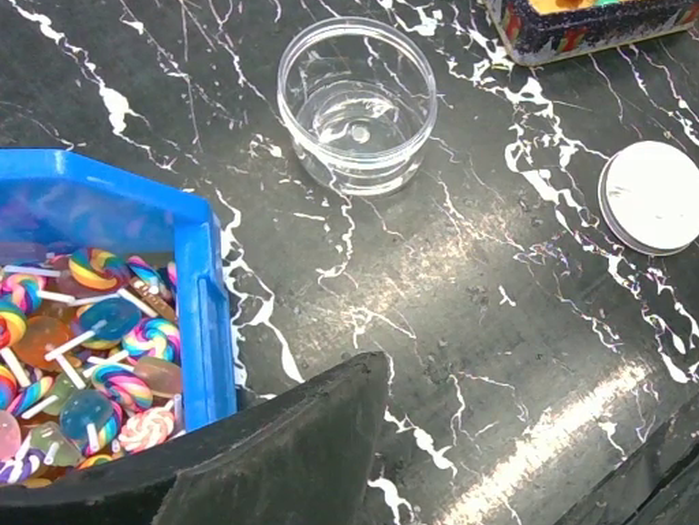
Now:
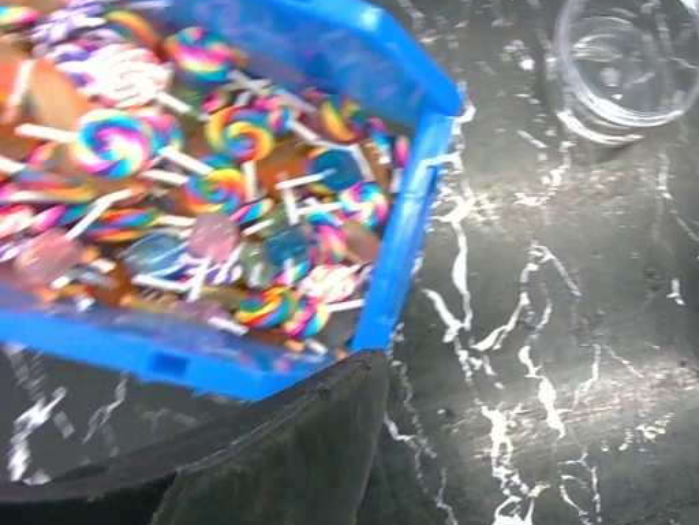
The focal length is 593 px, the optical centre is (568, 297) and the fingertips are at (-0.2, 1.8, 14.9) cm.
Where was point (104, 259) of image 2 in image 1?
out of view
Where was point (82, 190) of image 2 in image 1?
out of view
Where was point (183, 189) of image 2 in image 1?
out of view
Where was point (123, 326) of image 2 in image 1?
out of view
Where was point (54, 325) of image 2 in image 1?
out of view
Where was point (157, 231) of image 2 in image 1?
out of view
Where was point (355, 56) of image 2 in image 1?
[84, 207]
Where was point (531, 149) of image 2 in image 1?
[313, 226]
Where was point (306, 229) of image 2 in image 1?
[100, 388]
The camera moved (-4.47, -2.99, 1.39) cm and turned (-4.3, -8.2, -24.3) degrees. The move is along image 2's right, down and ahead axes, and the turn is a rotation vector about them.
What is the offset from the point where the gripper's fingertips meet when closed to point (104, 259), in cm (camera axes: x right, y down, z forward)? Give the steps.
Same point in image 1: out of view, so can't triangulate
Estimated depth: about 24.8 cm
Right of the camera: about -19.7 cm
Down from the camera: about -1.6 cm
Offset = (right, down, depth) - fingertips = (-19.7, -1.6, 24.8) - (-0.2, 1.8, 14.9) = (-19.5, -3.4, 9.9) cm
Between the fingers? no
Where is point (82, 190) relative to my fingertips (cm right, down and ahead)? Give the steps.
Same point in image 1: out of view, so can't triangulate
Estimated depth: about 23.3 cm
Right of the camera: about -19.4 cm
Down from the camera: about -4.2 cm
Offset = (right, down, depth) - fingertips = (-19.4, -4.2, 23.3) - (-0.2, 1.8, 14.9) = (-19.2, -6.0, 8.4) cm
Between the fingers? no
